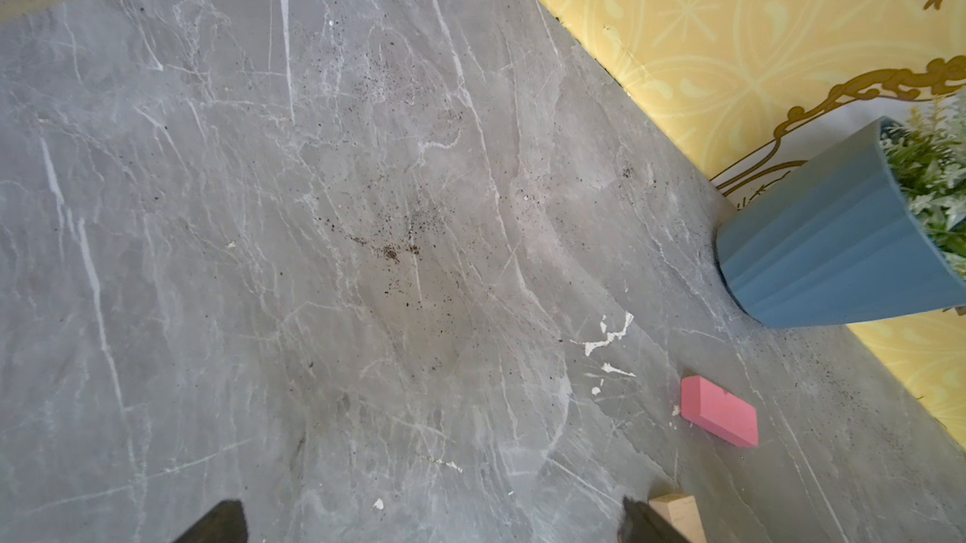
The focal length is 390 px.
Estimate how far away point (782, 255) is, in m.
0.304
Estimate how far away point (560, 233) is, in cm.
29.1
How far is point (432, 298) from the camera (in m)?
0.231
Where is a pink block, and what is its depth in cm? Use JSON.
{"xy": [713, 407], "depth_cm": 27.5}
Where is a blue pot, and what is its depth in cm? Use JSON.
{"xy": [828, 255], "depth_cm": 27.8}
